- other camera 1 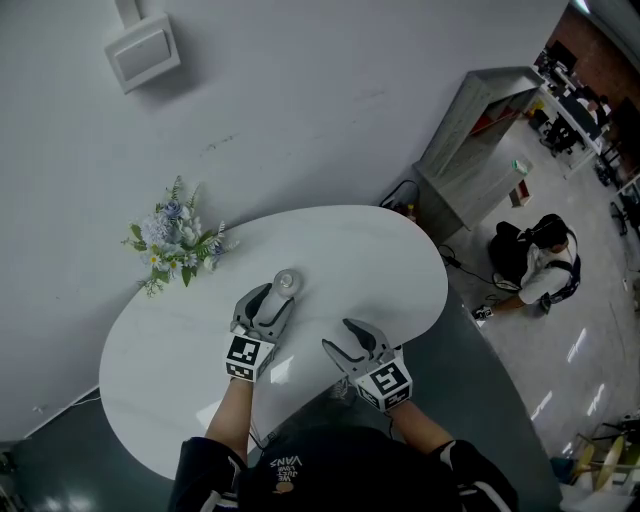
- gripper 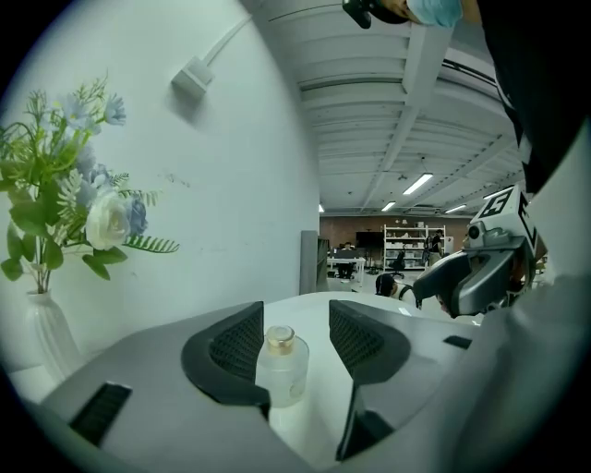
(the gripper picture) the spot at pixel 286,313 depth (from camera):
15.1 inches.
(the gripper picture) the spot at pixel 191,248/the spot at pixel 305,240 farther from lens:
The spot at pixel 305,240.
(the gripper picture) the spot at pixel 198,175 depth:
11.6 inches.
